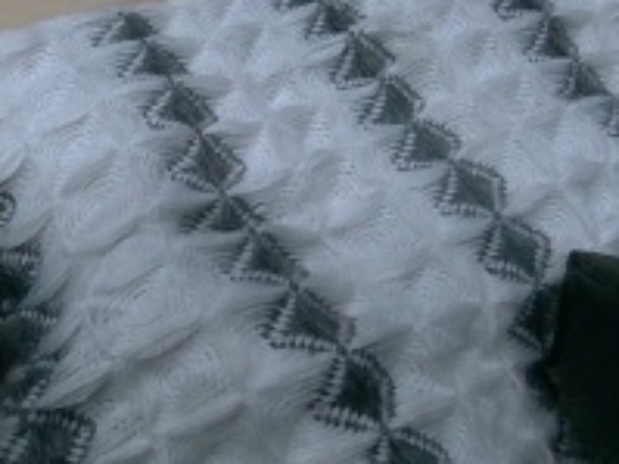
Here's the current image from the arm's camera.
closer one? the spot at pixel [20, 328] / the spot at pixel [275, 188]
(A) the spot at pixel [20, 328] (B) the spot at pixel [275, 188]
A
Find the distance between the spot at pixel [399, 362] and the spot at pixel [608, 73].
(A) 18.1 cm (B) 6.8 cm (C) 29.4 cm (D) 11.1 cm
B
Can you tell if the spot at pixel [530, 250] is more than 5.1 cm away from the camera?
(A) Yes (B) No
A
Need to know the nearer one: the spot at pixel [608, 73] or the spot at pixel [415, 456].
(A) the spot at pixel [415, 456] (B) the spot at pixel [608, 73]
A
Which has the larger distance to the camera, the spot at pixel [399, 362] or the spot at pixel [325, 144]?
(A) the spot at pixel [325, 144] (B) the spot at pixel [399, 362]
A
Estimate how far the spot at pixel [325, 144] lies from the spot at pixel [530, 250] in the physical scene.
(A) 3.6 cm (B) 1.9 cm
A
